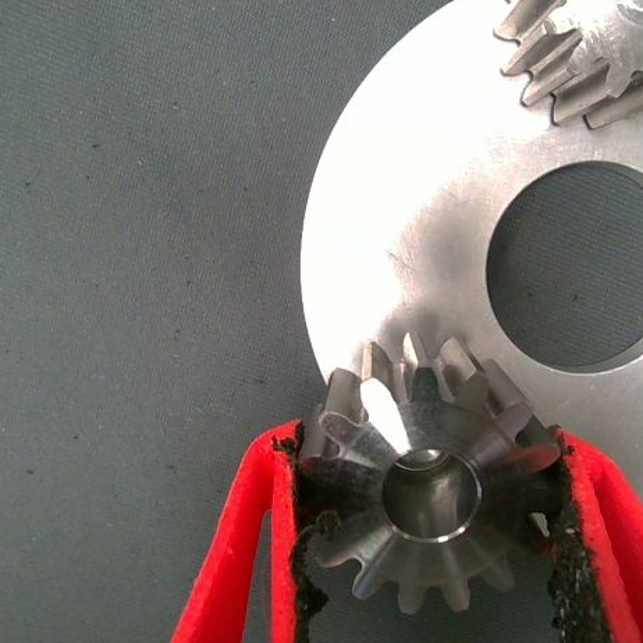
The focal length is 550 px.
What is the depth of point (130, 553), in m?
0.146
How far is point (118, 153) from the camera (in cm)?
13.1
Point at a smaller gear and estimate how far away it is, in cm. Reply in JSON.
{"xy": [432, 493], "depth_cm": 8.6}
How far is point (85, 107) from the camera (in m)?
0.129
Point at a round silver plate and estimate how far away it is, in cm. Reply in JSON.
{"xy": [401, 213], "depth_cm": 13.2}
